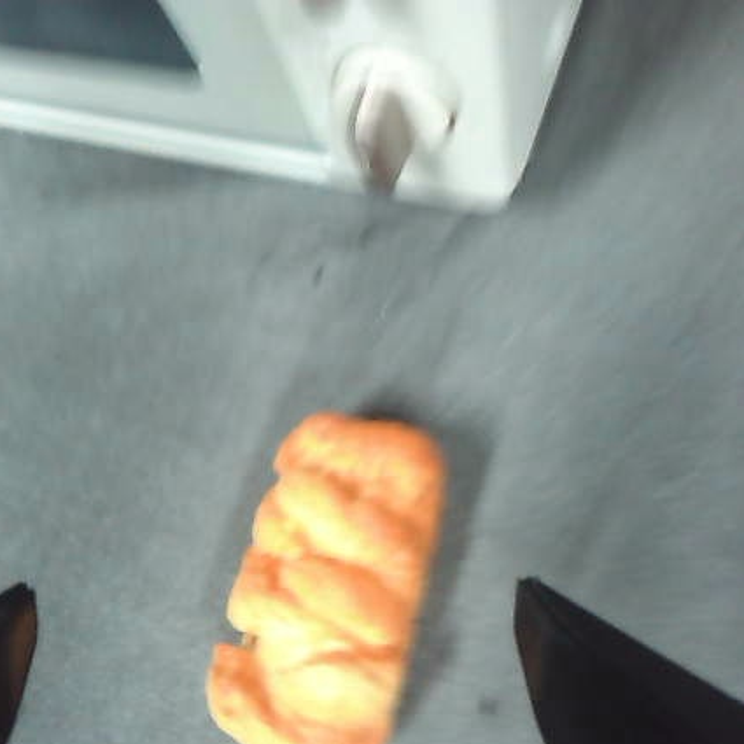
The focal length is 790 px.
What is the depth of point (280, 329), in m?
0.307
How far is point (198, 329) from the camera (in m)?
0.317
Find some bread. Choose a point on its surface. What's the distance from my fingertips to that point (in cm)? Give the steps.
Where the fingertips would meet: at (281, 607), depth ≈ 12.3 cm
Bread: at (328, 587), depth ≈ 23.2 cm
Ahead = object depth - fingertip depth = 23.2 - 12.3 = 10.9 cm
Right of the fingertips ≈ 1.5 cm
Down from the fingertips ≈ 2.0 cm
Distance = √(ahead² + right² + down²) = √(10.9² + 1.5² + 2.0²) = 11.2 cm
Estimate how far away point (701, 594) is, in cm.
23.9
